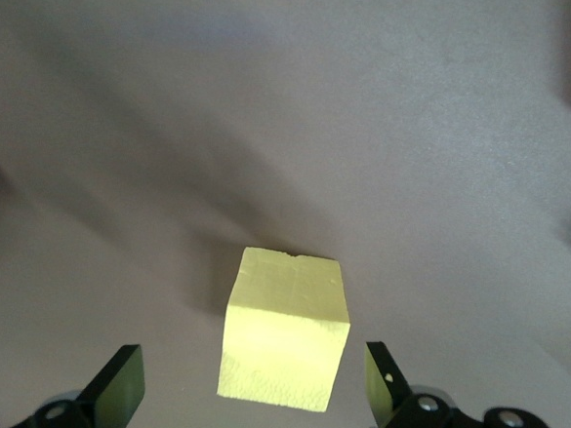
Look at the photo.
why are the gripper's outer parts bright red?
They aren't red, they're black.
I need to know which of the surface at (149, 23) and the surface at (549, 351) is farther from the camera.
the surface at (549, 351)
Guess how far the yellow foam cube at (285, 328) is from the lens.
18.4 centimeters
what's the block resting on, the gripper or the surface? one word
Surface
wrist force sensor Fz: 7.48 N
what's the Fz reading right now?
7.48 N
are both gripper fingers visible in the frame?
Yes, one shows at the lower left and one at the lower right.
